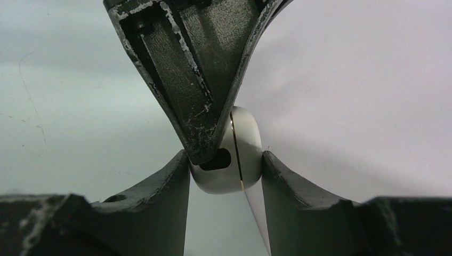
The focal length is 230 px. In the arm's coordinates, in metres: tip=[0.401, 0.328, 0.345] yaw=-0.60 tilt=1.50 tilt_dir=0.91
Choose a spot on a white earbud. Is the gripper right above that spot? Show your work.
White earbud: pixel (228, 174)
Where the gripper would land: (227, 155)
Offset right in the picture ≈ -0.005 m
Offset up in the picture ≈ -0.016 m
Picture right, in the arm's axes = (cos(yaw), sin(yaw)) = (cos(-0.60), sin(-0.60)) = (0.825, -0.565)
Picture up, in the arm's axes = (-sin(yaw), cos(yaw)) = (0.565, 0.825)
Move = offset right × picture right + offset up × picture up = -0.005 × (0.825, -0.565) + (-0.016) × (0.565, 0.825) = (-0.013, -0.010) m
Target = tip + move = (0.401, 0.328) + (-0.013, -0.010) = (0.388, 0.318) m
Distance to move = √((-0.013)² + (-0.010)²) = 0.016 m
Lined up (within 0.02 m)? 0.016 < 0.02, so yes
